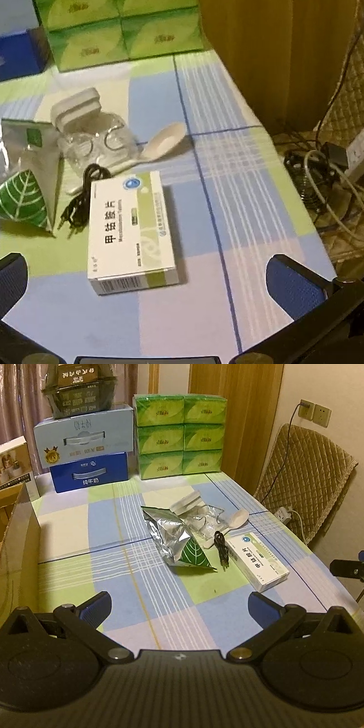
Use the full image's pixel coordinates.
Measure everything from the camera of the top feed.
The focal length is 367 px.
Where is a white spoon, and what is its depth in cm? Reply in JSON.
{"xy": [165, 139], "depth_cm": 42.9}
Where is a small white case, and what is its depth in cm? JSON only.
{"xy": [78, 110], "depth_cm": 44.1}
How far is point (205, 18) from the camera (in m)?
0.796
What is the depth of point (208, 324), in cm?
26.3
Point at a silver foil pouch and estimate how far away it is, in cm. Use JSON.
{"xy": [26, 173], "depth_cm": 37.5}
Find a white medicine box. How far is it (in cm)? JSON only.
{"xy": [130, 234], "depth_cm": 31.2}
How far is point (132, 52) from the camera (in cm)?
60.8
